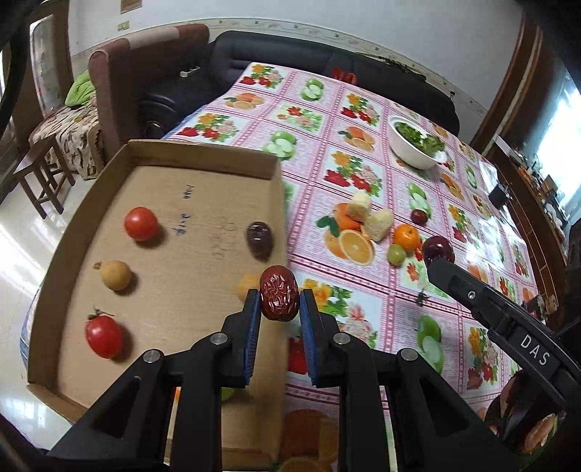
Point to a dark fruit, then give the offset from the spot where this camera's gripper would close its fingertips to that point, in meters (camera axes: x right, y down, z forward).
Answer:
(259, 236), offset (-0.018, -0.036, 0.067)

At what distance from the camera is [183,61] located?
1.067m

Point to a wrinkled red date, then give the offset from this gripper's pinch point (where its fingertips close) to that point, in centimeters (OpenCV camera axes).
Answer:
[278, 297], offset (0.0, -0.4, -1.5)

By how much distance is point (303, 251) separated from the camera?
23.2 cm

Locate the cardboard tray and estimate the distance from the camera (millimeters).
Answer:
(204, 159), 255 millimeters

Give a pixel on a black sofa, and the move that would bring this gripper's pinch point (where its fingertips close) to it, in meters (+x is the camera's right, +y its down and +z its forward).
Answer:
(326,54), offset (0.301, -1.215, 0.920)

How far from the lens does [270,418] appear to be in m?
0.118

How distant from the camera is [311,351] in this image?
77 mm

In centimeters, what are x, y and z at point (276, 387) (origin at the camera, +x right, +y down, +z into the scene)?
(-0.2, 9.8, 12.3)

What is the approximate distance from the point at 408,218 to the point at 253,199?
0.227 meters

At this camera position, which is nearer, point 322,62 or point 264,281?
point 264,281

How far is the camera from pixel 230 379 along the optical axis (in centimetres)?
6.6

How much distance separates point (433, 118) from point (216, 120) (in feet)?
5.015

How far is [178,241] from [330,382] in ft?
0.604

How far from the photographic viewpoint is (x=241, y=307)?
180 millimetres

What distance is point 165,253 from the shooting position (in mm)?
191

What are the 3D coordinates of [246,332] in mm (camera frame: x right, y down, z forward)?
(-14, 38, 85)

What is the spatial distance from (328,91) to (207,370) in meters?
0.565

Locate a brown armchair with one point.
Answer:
[119,73]

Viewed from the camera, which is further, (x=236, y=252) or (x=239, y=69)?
(x=239, y=69)

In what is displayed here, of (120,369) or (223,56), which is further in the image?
(223,56)

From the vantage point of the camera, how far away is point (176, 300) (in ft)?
0.555
